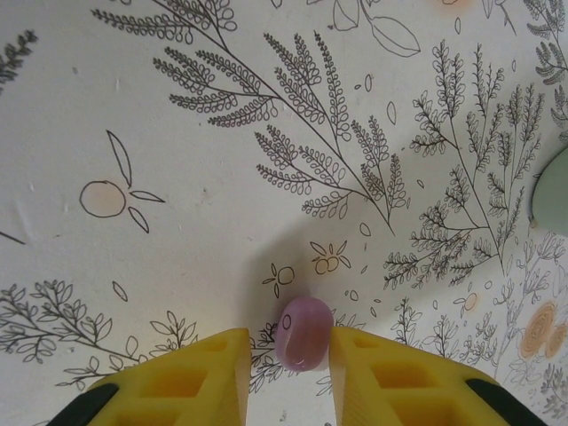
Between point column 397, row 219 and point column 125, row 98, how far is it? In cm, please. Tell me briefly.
Close to 9.0 cm.

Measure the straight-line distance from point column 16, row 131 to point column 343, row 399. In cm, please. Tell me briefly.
Looks like 8.5 cm.

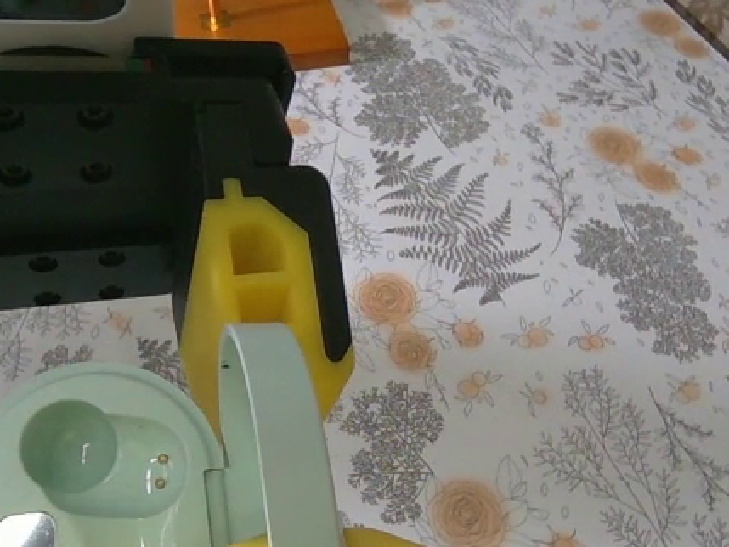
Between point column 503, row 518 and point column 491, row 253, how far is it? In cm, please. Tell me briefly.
Close to 18.4 cm.

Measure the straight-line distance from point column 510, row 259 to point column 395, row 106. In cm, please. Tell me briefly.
Looks like 17.2 cm.

